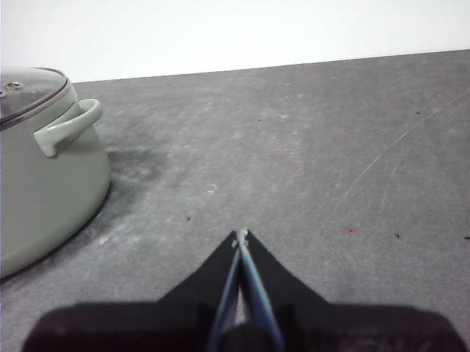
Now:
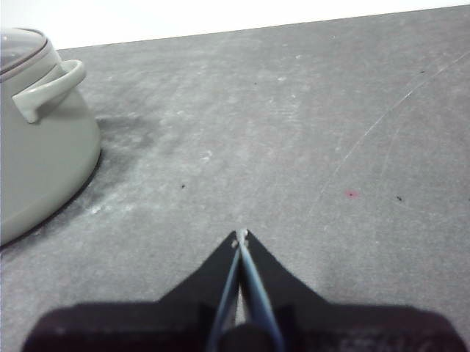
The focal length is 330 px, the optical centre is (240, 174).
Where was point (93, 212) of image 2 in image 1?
[101, 242]
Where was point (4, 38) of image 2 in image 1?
[27, 77]
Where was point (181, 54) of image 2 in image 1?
[189, 91]
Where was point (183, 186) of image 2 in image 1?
[188, 218]
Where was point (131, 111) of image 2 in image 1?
[140, 145]
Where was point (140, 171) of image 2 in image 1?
[147, 203]
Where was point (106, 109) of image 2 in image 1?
[116, 142]
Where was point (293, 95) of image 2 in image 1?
[295, 132]
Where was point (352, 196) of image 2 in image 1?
[351, 232]
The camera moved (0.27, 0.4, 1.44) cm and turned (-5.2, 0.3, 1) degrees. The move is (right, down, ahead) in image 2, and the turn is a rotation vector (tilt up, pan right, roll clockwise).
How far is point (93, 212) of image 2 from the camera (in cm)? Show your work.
Match in image 1: (101, 242)
Lens distortion: small
Corrected for the turn = (101, 242) rotated by (5.2, -0.3, -1) degrees = (102, 214)
Disparity in x = 102 − 93 = 9 px, too small to triangulate
Estimated depth ≈ 32.1 cm
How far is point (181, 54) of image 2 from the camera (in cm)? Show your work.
Match in image 1: (189, 91)
Lens distortion: small
Corrected for the turn = (189, 91) rotated by (5.2, -0.3, -1) degrees = (184, 59)
Disparity in y = 59 − 54 = 5 px, too small to triangulate
Estimated depth ≈ 65.9 cm
